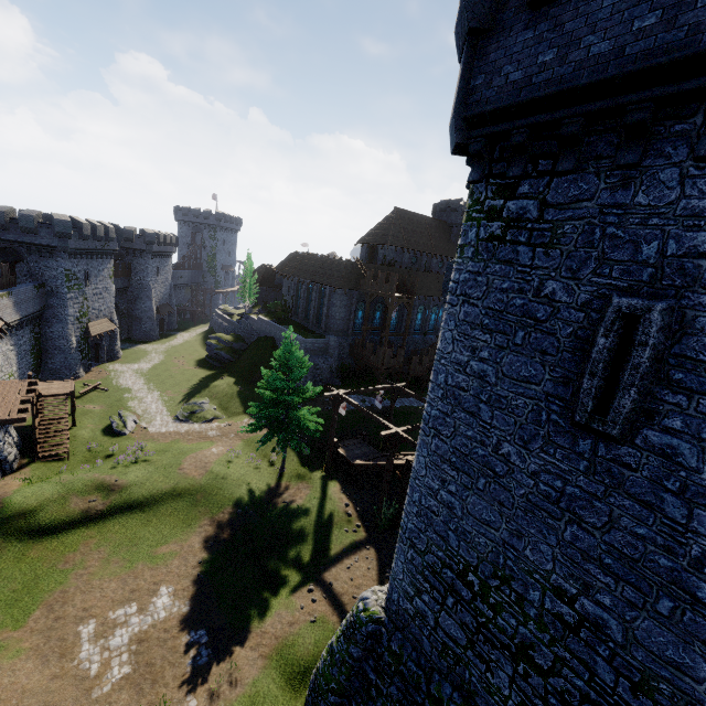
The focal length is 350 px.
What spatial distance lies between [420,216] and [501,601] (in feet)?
173

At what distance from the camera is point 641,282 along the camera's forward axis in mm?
5898

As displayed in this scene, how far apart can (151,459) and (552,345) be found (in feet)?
92.9

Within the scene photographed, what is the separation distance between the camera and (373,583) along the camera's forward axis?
60.9 feet

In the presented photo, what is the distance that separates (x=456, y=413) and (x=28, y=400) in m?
25.2

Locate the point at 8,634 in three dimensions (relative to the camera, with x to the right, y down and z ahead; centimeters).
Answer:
(-1407, 1150, 1441)

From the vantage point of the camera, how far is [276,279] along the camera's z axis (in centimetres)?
6128

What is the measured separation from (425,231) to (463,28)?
4754 cm

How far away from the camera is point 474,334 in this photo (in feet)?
27.7

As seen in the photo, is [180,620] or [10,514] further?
[10,514]

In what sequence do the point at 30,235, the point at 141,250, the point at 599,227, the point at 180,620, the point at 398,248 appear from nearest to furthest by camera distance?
the point at 599,227 → the point at 180,620 → the point at 30,235 → the point at 398,248 → the point at 141,250

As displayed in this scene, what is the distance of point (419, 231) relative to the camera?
2053 inches

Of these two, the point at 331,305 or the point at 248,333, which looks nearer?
the point at 331,305

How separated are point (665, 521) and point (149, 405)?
39943mm

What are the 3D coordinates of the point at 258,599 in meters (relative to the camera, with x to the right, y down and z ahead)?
(-4.63, 12.09, 17.31)

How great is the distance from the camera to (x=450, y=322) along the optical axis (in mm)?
8992

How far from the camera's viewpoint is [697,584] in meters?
5.49

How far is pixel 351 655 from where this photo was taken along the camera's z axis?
455 inches

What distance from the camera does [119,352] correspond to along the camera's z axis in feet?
157

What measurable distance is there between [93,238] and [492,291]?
154ft

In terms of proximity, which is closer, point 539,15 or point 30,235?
point 539,15

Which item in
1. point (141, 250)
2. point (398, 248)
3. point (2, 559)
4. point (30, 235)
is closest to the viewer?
point (2, 559)

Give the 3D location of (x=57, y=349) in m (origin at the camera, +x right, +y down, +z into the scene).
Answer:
(-31.45, -0.41, 37.62)
